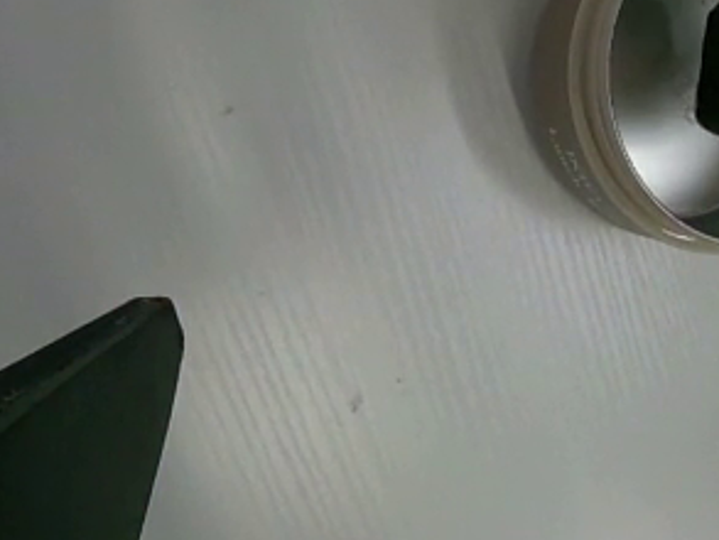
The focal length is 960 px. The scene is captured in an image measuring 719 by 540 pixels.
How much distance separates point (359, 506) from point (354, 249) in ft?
0.287

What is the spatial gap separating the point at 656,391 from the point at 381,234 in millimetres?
123

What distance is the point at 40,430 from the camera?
10.6 centimetres

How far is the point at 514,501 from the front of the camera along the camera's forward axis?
344 millimetres

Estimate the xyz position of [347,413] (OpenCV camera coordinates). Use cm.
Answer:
(-0.3, 4.7, 32.4)

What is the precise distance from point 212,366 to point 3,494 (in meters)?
0.212

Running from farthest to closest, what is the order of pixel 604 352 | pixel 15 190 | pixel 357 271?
pixel 604 352 > pixel 357 271 > pixel 15 190

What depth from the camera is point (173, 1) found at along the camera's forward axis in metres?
0.291

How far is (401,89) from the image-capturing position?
311mm

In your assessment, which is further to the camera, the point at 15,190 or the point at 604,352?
the point at 604,352

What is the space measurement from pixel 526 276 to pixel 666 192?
0.197ft

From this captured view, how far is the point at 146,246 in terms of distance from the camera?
0.985 feet

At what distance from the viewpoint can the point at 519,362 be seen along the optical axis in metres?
0.336

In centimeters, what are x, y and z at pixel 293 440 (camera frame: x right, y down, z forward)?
(-2.1, 5.5, 32.1)

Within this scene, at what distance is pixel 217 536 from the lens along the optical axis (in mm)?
319

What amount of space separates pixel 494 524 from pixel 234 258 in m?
0.133

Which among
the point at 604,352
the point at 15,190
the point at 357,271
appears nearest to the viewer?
the point at 15,190

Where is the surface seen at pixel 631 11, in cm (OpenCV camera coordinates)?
(9.5, -9.0, 32.3)

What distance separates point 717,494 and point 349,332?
16.2cm

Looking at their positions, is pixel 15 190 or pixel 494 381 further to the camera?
pixel 494 381

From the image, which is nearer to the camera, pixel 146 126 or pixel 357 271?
pixel 146 126

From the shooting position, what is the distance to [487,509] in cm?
34.2

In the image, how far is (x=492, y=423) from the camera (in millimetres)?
337
